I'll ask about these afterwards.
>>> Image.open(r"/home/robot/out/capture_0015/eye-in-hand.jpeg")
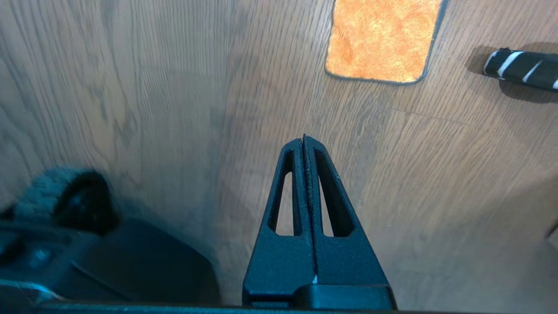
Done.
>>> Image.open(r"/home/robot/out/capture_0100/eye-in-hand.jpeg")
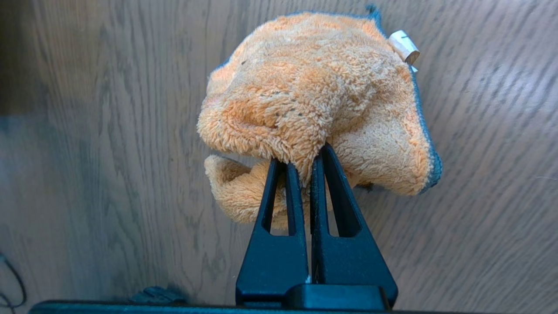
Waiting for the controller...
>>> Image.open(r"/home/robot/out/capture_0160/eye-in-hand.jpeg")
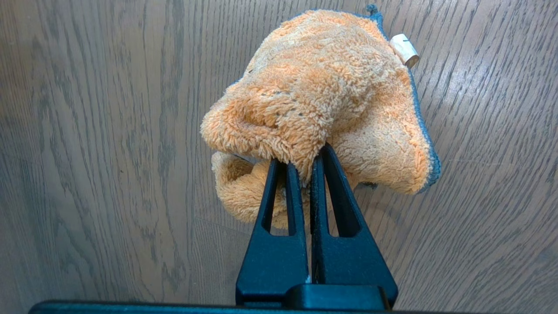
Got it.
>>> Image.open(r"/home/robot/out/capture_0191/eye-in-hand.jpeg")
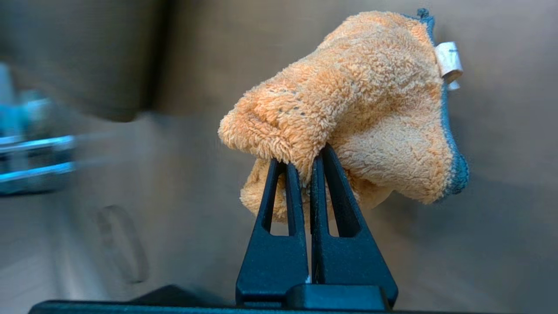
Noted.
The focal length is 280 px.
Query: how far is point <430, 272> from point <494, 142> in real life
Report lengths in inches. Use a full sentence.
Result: From point <494, 142> to point <430, 272> it is 4.9 in.
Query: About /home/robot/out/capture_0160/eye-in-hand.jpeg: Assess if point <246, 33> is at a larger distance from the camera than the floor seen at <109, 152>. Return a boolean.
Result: False
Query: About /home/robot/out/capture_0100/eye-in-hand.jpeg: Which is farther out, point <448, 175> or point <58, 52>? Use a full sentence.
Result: Given point <448, 175> and point <58, 52>, the farther one from the lens is point <58, 52>.
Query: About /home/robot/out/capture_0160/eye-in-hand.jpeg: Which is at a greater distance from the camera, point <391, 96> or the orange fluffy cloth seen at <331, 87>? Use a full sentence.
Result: Comparing the orange fluffy cloth seen at <331, 87> and point <391, 96>, the more distant object is point <391, 96>.
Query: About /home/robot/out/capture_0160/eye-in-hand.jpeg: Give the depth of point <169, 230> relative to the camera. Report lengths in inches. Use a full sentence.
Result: The range from the camera to point <169, 230> is 14.5 in.
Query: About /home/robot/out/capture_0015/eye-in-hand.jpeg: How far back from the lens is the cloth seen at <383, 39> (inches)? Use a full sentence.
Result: In camera coordinates, the cloth seen at <383, 39> has a depth of 14.4 in.
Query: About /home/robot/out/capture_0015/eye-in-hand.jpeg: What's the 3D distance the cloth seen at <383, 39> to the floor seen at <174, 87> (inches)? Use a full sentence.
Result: Taking depth into account, the cloth seen at <383, 39> and the floor seen at <174, 87> are 11.8 in apart.
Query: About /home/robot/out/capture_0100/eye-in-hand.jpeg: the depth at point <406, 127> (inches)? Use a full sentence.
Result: The camera depth at point <406, 127> is 5.3 in.
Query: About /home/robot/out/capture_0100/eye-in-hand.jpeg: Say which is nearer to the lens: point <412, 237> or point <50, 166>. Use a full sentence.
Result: Of point <412, 237> and point <50, 166>, the lower depth value goes to point <412, 237>.
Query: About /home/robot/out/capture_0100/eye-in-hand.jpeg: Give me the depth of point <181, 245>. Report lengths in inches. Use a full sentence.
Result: In camera coordinates, point <181, 245> has a depth of 16.2 in.
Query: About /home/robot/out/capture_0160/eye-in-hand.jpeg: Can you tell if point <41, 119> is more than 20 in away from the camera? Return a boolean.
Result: False
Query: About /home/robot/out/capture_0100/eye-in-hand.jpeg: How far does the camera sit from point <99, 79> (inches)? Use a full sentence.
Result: The estimated depth of point <99, 79> from the camera is 14.8 in.
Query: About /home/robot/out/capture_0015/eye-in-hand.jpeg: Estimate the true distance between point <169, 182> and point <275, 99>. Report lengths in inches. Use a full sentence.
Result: In the real scene, point <169, 182> and point <275, 99> are separated by 9.1 in, point to point.
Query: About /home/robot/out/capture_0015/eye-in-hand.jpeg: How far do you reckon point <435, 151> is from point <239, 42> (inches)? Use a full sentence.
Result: The segment joining point <435, 151> and point <239, 42> has a length of 13.3 in.
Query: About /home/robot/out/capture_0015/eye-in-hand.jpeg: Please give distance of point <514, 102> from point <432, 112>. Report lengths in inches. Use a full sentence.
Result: As the crow flies, point <514, 102> to point <432, 112> is 4.5 in.
